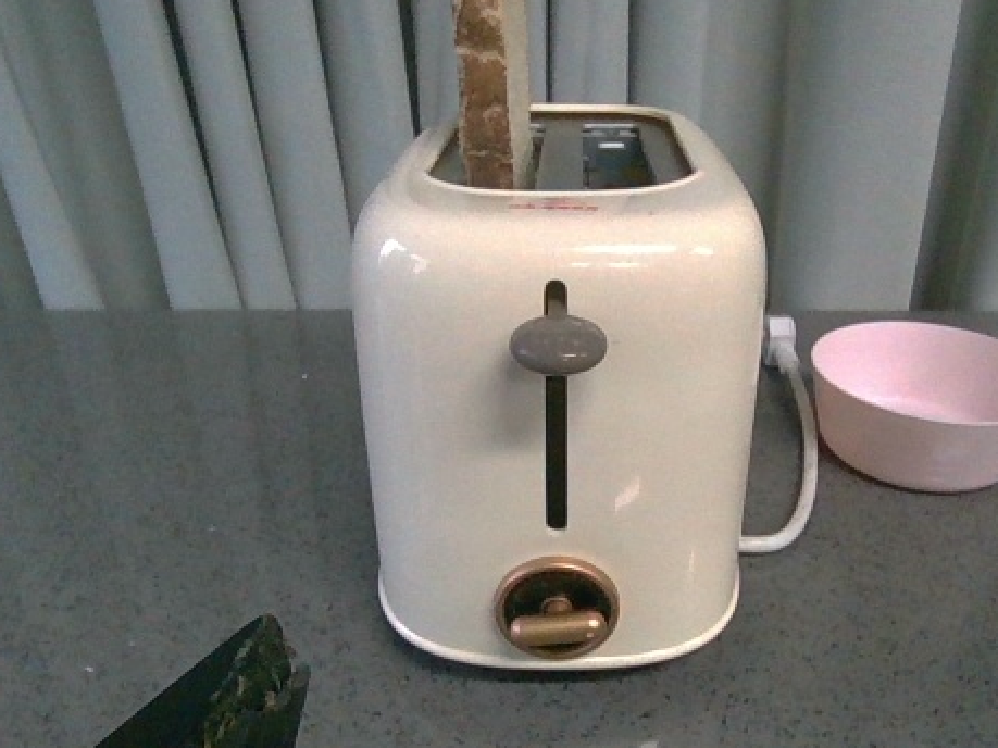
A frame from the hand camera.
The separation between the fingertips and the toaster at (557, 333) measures 0.120 m.
